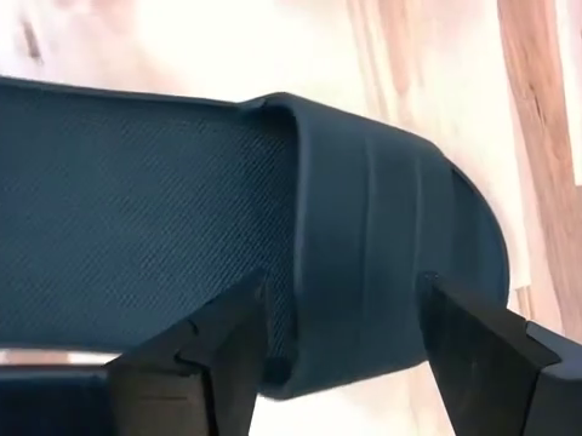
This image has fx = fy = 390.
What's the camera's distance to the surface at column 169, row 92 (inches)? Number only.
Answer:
5.9
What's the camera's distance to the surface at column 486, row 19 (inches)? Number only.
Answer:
7.7
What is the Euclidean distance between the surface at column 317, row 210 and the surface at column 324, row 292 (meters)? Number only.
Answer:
0.024
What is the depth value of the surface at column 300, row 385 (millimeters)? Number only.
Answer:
112
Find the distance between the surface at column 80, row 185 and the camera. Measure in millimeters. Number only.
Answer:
116
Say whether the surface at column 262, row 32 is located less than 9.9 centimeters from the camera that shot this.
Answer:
No
